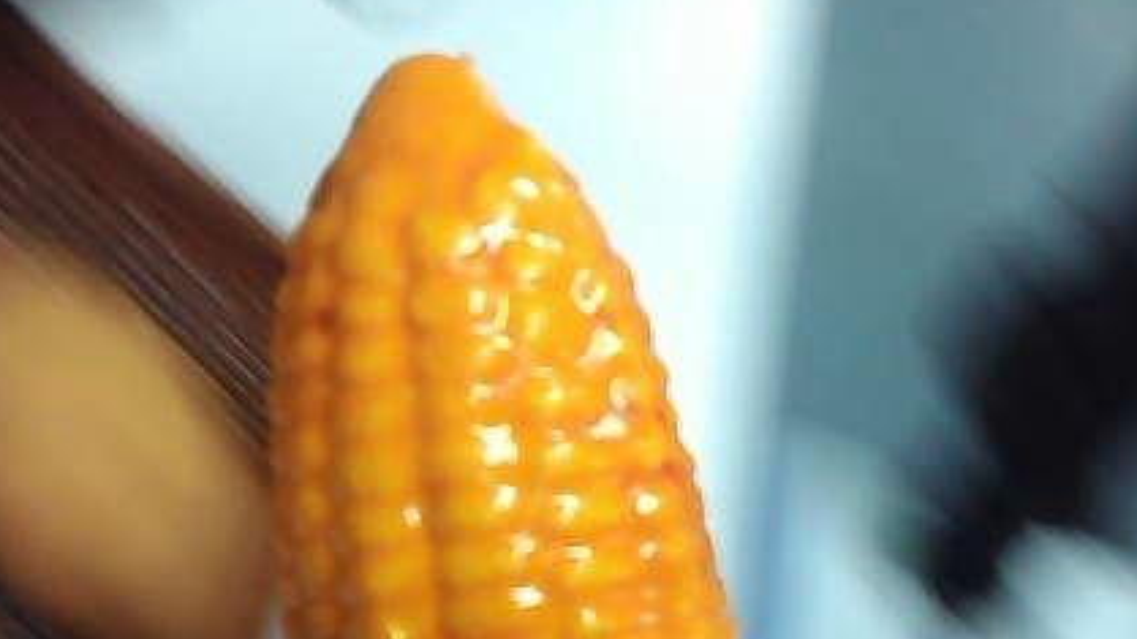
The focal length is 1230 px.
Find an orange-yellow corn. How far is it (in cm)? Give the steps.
Pixel: (496, 610)
Edges: (283, 607), (713, 565)
Size in the image = √((713 − 283)² + (607 − 565)²) = 432 px
True size ≈ 4.1 cm
Depth = focal length × true size ÷ size in the image = 1230 × 4.1 ÷ 432 = 11.7 cm
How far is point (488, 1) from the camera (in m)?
0.57
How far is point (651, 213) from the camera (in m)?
0.55
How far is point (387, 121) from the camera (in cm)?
11.8
